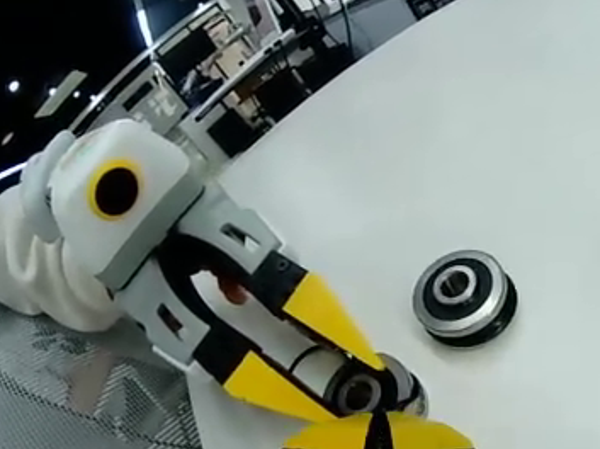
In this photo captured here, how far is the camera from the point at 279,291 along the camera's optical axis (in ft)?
0.489

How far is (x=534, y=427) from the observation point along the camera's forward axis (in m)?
0.090

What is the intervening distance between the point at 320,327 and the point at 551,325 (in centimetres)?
9.3

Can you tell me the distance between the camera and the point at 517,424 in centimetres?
9.5

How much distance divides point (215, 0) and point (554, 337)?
5231 millimetres

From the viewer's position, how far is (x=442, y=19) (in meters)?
0.548

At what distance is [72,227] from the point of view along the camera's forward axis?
0.140 m

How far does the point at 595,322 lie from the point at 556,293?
23 mm

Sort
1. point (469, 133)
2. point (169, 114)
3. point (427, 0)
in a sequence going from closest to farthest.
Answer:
1. point (469, 133)
2. point (427, 0)
3. point (169, 114)

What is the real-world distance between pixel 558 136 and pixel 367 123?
21.9 cm

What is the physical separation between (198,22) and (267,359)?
515.9cm

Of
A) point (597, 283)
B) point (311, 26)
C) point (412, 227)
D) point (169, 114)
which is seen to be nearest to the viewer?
point (597, 283)

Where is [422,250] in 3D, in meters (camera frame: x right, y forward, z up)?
(0.067, 0.189, -0.014)

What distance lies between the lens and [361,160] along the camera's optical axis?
1.033ft

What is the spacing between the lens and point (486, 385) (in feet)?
0.376

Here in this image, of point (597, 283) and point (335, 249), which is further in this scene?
point (335, 249)

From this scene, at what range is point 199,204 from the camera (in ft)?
0.611

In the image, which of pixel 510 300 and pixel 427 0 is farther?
pixel 427 0

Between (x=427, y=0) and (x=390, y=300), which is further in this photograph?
(x=427, y=0)

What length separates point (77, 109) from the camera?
4.291 metres

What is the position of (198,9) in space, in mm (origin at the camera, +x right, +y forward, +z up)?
(-1533, 4204, 2929)

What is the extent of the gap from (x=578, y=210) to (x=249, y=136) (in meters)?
3.569

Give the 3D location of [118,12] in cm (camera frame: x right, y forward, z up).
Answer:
(-237.7, 348.5, 258.1)
